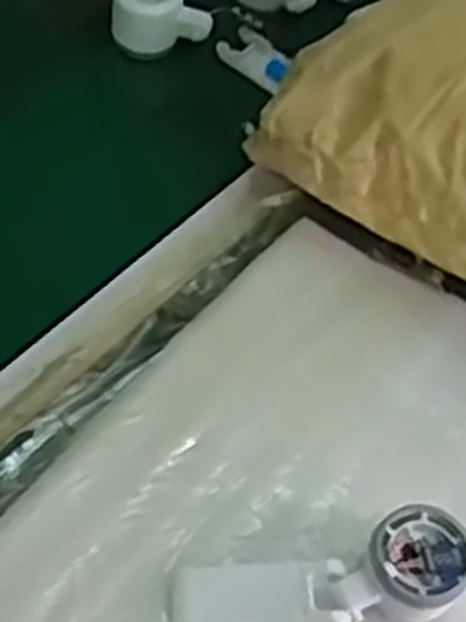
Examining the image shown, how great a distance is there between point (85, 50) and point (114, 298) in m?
0.255

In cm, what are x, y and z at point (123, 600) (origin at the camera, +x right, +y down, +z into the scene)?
(-6.5, 17.1, 59.3)

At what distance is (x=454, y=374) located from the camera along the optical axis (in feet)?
2.379

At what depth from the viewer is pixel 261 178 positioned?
0.789m

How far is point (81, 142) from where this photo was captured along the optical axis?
0.738 metres

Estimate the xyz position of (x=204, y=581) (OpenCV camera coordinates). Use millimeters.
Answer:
(-17, 160, 598)

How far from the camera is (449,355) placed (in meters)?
0.731

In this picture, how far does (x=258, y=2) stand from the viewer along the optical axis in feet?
2.948

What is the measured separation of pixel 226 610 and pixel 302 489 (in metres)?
0.097

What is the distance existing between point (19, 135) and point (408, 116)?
0.285 m

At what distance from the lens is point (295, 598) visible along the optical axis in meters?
0.578

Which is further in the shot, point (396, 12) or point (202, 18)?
point (202, 18)

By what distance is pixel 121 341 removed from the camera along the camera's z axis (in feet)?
2.288

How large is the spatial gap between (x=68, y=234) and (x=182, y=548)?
0.257 metres

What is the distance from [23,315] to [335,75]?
11.35 inches

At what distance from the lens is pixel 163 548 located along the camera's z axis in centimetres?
60.7

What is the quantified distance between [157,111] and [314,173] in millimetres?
167

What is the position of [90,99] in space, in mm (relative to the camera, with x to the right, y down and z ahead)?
(-112, -164, 797)

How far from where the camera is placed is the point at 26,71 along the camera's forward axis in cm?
78.7
